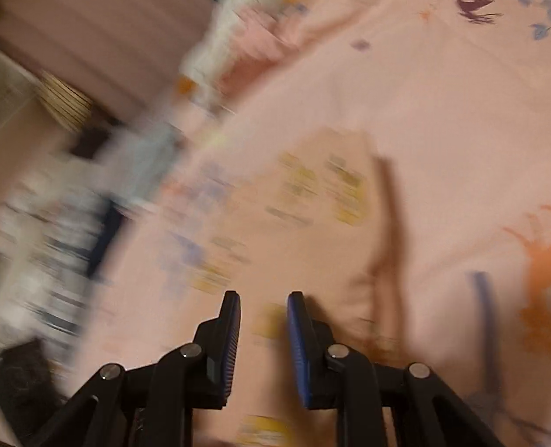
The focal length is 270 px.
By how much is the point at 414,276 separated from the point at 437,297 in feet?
0.064

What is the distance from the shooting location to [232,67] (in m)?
0.467

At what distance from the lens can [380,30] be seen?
294 mm

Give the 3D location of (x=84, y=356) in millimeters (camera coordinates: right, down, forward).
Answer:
(-524, 365, 537)

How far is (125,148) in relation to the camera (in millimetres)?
992

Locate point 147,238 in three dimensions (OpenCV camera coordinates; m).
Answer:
(-0.277, 0.031, 0.542)

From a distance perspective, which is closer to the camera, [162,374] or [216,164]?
[162,374]

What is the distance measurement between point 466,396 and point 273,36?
54.2 cm

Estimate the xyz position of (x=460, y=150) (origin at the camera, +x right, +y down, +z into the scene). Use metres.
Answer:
(0.123, -0.049, 0.143)

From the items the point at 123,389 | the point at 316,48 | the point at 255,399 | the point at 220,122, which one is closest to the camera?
the point at 123,389

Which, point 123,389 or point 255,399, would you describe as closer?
point 123,389

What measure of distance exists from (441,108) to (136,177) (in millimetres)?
799

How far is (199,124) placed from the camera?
642 mm

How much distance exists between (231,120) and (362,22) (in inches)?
12.58

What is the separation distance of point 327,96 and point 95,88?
168.9 cm

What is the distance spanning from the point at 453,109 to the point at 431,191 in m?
0.077

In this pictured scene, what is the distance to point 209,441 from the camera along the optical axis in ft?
0.510

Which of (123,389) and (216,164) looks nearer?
(123,389)

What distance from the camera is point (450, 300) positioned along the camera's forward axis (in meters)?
0.111

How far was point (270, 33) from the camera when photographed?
41.1cm

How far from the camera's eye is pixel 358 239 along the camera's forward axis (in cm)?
14.6

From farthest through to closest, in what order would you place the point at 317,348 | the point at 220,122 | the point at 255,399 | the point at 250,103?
the point at 220,122 > the point at 250,103 > the point at 255,399 > the point at 317,348

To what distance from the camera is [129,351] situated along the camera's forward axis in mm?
344
